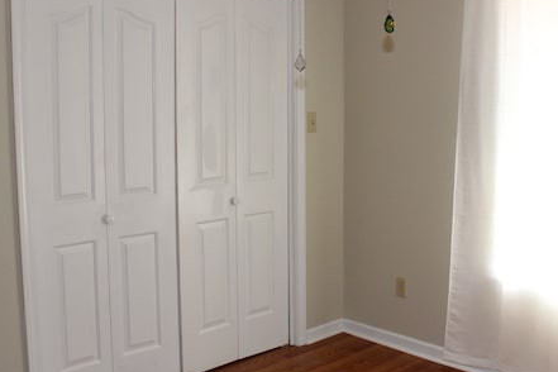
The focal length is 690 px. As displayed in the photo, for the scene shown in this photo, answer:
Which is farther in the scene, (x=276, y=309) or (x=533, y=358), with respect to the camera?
(x=276, y=309)

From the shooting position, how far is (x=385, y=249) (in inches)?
162

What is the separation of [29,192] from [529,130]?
2.30 metres

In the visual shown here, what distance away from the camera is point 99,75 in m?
3.23

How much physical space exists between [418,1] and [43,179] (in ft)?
7.04

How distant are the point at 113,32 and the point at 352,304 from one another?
2.20 metres

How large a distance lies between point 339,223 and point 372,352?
80 centimetres

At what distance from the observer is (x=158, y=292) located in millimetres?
3550

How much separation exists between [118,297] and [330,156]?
154 centimetres

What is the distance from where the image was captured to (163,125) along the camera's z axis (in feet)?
11.4

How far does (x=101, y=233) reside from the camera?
3.32 m

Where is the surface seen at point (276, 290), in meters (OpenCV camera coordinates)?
(-0.01, 0.61, 4.07)

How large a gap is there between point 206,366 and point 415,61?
6.59 feet

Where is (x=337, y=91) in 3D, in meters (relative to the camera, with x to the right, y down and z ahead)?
(0.36, -0.58, 4.21)

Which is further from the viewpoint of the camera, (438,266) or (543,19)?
(438,266)

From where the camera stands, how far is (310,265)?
13.8 feet

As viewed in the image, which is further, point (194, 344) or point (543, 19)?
point (194, 344)

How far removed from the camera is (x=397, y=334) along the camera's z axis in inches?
161

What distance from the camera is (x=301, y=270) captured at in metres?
4.12

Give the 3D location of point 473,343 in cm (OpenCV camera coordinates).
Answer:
(102, 83, 362)

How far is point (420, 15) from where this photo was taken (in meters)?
3.74
